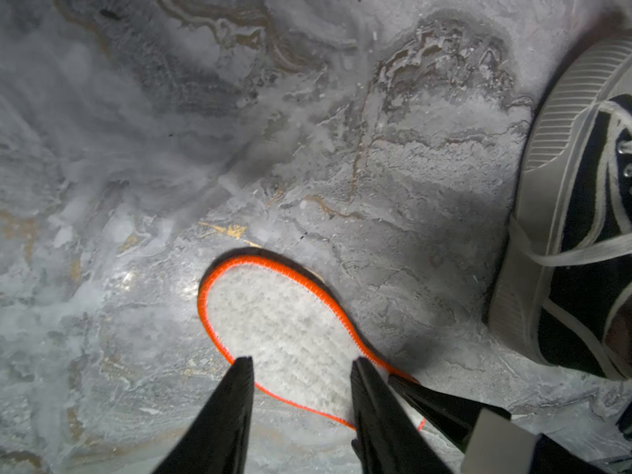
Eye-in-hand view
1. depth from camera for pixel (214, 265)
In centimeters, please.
approximately 15.5 centimeters
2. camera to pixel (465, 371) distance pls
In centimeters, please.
approximately 27.7 centimeters
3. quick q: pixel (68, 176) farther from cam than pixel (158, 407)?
no
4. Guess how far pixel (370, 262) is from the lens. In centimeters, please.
approximately 19.5 centimeters
